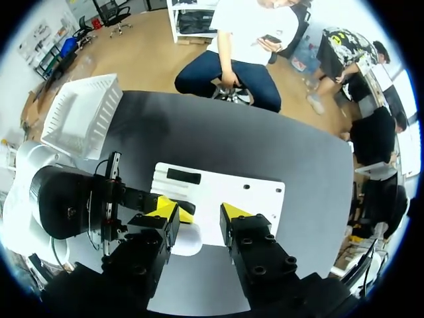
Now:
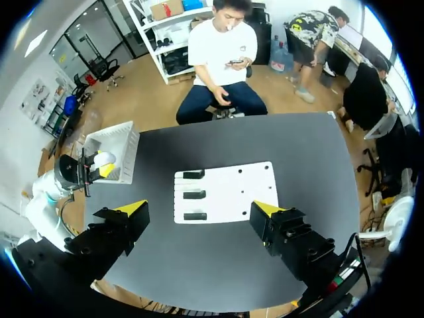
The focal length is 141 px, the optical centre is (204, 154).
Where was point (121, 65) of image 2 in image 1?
[133, 14]
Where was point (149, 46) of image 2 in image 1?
[169, 1]
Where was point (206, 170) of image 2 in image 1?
[203, 173]
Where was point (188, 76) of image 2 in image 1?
[201, 41]
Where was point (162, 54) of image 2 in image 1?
[180, 11]
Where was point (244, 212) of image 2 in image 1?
hidden
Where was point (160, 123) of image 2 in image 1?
[153, 84]
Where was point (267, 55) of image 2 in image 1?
[292, 50]
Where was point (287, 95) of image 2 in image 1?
[299, 96]
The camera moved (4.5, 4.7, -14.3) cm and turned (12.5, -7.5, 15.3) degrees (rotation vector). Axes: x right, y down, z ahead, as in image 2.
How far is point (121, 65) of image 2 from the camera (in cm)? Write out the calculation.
Match in image 1: (133, 14)
Lens distortion: too large to triangulate
Depth by eye ≈ 293.9 cm
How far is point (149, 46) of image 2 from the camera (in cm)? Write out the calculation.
Match in image 1: (169, 1)
Lens distortion: too large to triangulate
Depth by eye ≈ 125.6 cm
